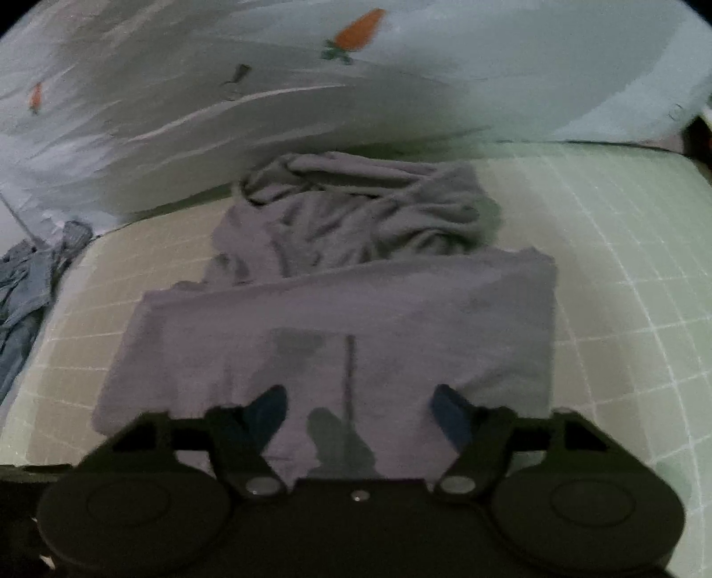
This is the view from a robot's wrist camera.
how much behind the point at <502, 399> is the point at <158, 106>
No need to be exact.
10 centimetres

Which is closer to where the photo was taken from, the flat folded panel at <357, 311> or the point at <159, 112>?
The flat folded panel at <357, 311>

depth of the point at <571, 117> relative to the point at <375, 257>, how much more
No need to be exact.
8 centimetres

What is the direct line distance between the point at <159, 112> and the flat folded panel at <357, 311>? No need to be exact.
32 centimetres

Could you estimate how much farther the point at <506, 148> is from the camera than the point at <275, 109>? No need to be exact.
7 centimetres

